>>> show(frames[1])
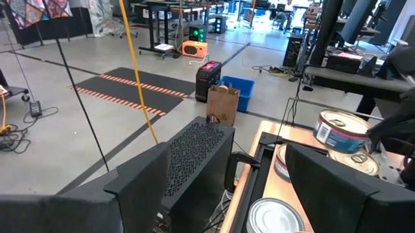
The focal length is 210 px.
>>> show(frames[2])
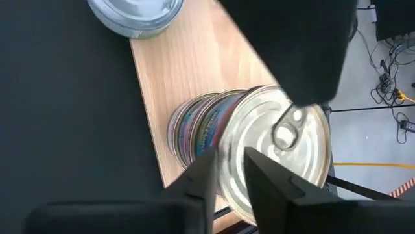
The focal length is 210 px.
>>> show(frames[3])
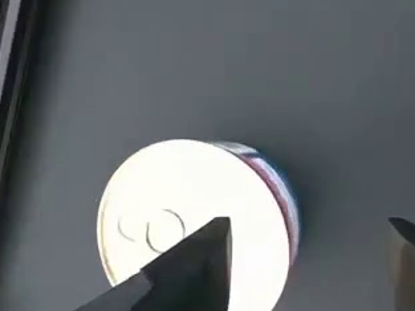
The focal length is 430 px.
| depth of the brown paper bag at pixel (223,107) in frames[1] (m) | 2.07 |
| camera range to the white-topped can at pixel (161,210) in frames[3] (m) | 0.17 |
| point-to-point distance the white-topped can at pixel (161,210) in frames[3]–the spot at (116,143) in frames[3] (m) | 0.07 |
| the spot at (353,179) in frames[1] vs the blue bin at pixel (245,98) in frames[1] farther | blue bin at pixel (245,98) in frames[1] |
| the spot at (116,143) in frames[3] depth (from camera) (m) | 0.23 |
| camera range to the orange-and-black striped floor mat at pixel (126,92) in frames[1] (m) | 2.64 |
